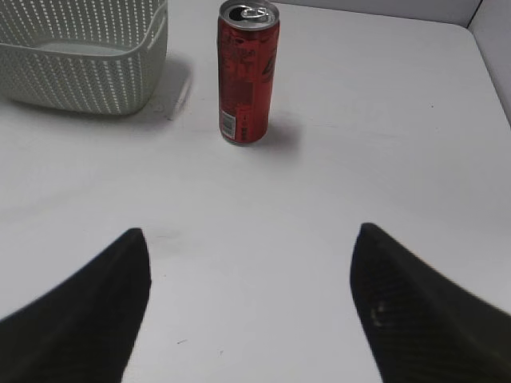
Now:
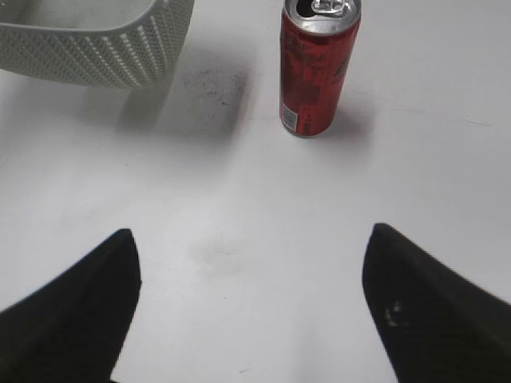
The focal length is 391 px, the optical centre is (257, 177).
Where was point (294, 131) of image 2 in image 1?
[233, 139]
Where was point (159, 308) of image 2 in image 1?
hidden
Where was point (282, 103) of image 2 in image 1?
[221, 111]
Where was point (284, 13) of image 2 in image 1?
[220, 18]
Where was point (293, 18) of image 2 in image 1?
[227, 20]
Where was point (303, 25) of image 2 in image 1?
[235, 23]
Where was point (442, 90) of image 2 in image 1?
[357, 113]
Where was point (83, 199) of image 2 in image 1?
[19, 195]
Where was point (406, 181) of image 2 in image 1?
[331, 178]
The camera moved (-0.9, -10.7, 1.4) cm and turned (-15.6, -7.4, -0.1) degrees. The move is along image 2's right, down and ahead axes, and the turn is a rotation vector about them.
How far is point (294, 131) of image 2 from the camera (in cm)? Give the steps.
Match in image 1: (233, 139)
Lens distortion: small
Corrected for the turn = (233, 139) rotated by (15.6, 7.4, 0.1) degrees = (284, 26)
Shift in y = 26 - 131 = -105 px
Pixels from centre = 26 - 177 = -151 px
Depth = (focal length * move down - pixels from centre * move ahead) / shift = (391 * (-10.7) - (-151) * 1.4) / (-105) = (-4183.7 - (-211.4)) / (-105) = -3972.3 / (-105) = 37.8 cm
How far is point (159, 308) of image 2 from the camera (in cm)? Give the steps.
Match in image 1: hidden, so can't triangulate
Estimated depth ≈ 32.5 cm
